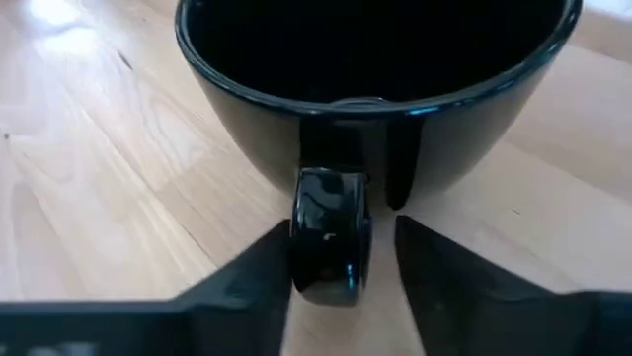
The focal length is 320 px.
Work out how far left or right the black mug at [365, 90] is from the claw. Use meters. 0.017 meters to the right
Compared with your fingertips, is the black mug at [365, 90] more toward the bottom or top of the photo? Top
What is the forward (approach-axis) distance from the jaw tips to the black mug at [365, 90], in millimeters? About 80 millimeters
